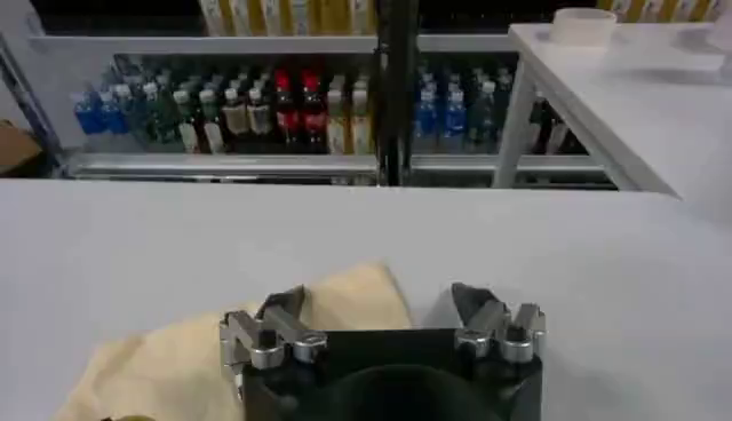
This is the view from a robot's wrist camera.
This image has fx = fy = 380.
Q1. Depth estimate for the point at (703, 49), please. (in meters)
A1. approx. 0.621 m

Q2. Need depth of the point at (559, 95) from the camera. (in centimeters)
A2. approx. 52.8 cm

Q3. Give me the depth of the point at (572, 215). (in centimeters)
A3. approx. 28.5 cm

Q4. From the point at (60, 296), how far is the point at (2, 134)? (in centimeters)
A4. approx. 206.7 cm

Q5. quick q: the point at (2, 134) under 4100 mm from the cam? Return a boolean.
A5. true

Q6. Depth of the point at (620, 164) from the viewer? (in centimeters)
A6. approx. 38.8 cm

